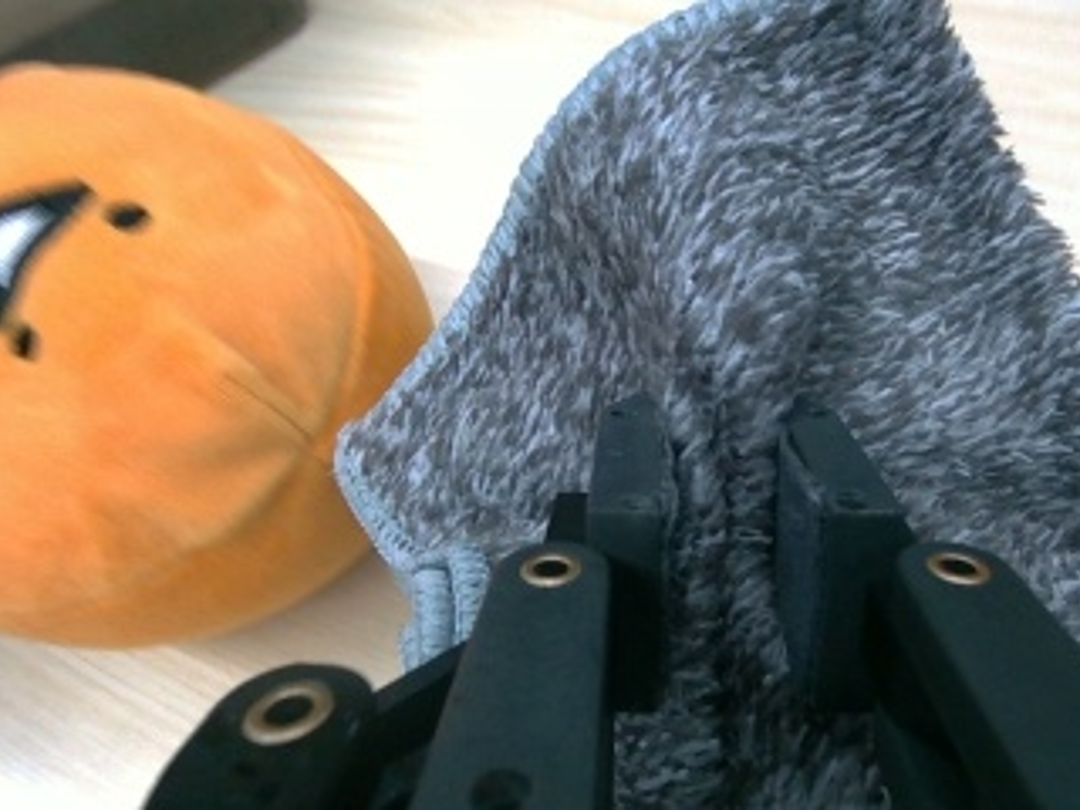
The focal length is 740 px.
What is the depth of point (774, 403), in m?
0.09
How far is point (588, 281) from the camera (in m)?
0.10
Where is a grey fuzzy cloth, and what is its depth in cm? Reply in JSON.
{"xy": [774, 241], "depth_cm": 9.3}
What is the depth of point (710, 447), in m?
0.09
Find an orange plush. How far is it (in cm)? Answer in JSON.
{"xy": [180, 305], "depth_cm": 13.7}
